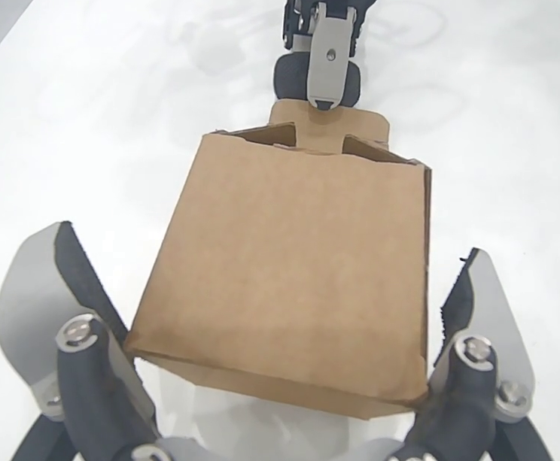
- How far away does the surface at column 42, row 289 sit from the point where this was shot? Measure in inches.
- Approx. 3.2 inches
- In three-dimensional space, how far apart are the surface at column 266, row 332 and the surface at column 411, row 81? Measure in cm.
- Approx. 23.8 centimetres
